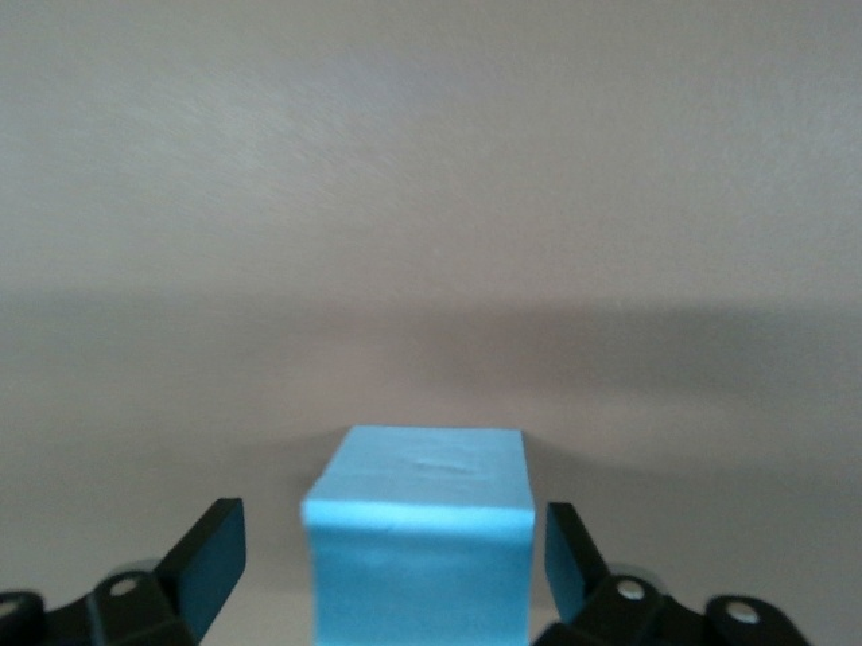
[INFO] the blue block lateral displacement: 0.3 inches to the right
